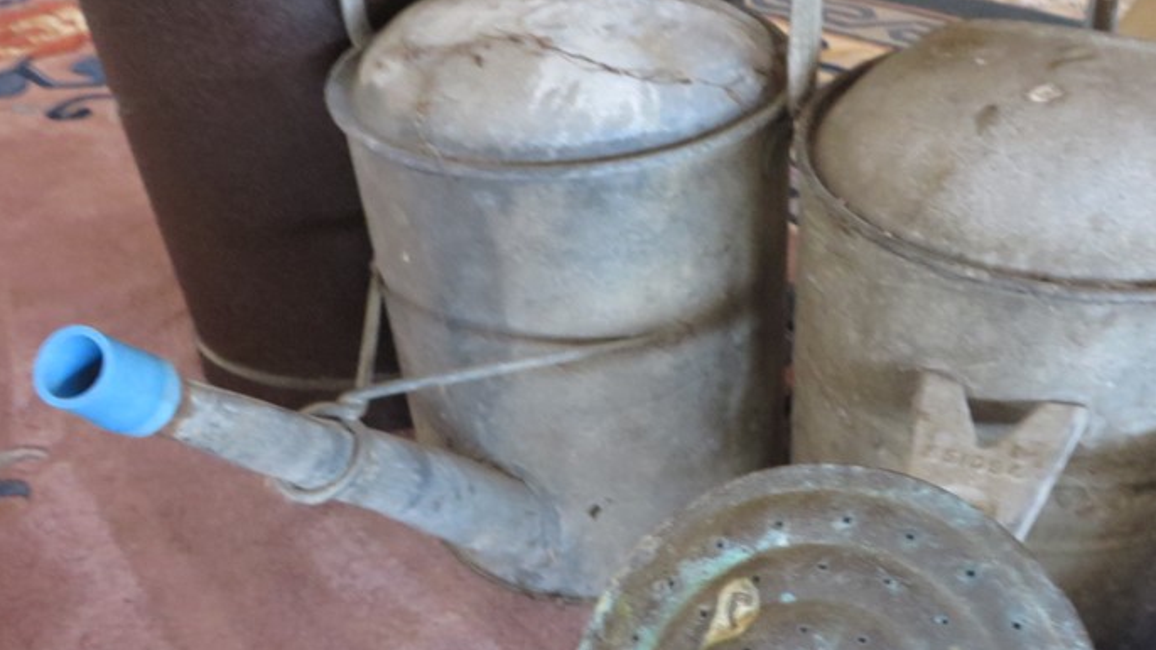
the watering can lid seen at 1072,152 distance from viewpoint - 24.4 inches
